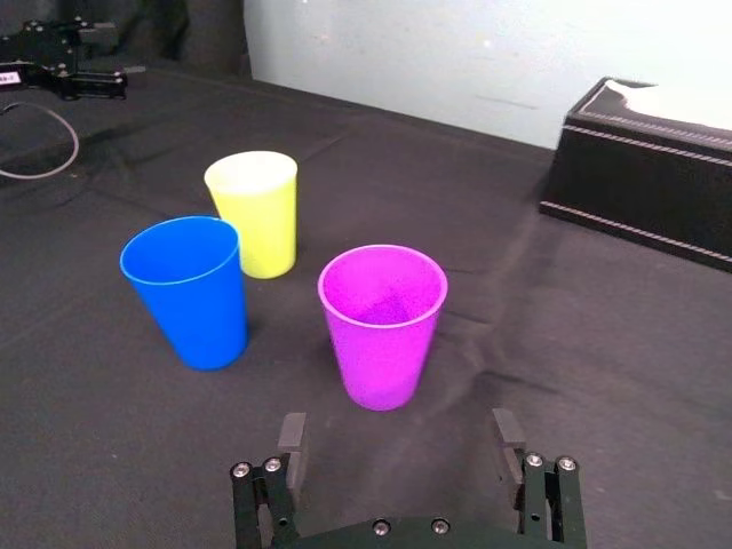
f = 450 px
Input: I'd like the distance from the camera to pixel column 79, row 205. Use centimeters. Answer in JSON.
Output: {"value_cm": 43.6}
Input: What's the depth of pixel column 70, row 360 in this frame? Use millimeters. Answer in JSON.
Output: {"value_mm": 292}
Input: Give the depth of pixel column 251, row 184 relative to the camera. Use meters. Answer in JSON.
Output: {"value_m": 0.349}
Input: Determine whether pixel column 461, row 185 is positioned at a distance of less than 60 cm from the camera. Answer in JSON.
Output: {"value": true}
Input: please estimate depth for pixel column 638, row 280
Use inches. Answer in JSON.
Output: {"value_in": 14.0}
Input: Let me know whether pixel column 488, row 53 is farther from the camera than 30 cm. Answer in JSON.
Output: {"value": true}
